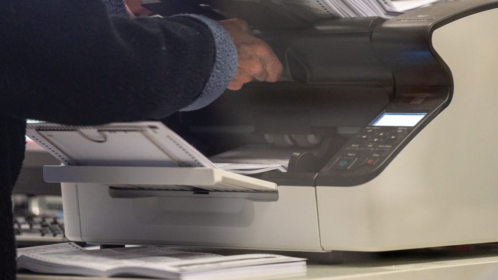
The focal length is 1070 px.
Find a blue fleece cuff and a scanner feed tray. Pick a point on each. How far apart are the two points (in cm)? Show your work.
Blue fleece cuff: at (219, 65), depth ≈ 124.8 cm
Scanner feed tray: at (157, 178), depth ≈ 120.7 cm
Difference across the image ≈ 14.6 cm
Depth difference = 124.8 - 120.7 = 4.1 cm
Total distance = sqrt(difference across the image^2 + depth difference^2) = sqrt(14.6^2 + 4.1^2) = 15.2 cm
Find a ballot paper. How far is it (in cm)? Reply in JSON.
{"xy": [127, 147], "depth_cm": 121.9}
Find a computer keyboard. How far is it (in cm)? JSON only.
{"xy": [37, 220], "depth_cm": 160.8}
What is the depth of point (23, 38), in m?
1.132
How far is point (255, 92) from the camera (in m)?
1.506
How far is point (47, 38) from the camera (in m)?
1.131
